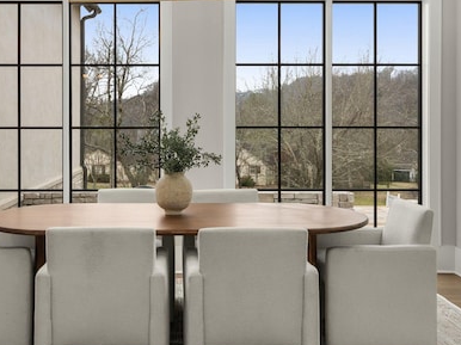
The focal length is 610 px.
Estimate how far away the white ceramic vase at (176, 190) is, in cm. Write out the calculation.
Edges: (174, 172), (174, 214)
True size ≈ 24.0 cm
Apparent size = 214 - 172 = 42 px
Depth = focal length × true size / apparent size = 610 × 24.0 / 42 = 348.6 cm
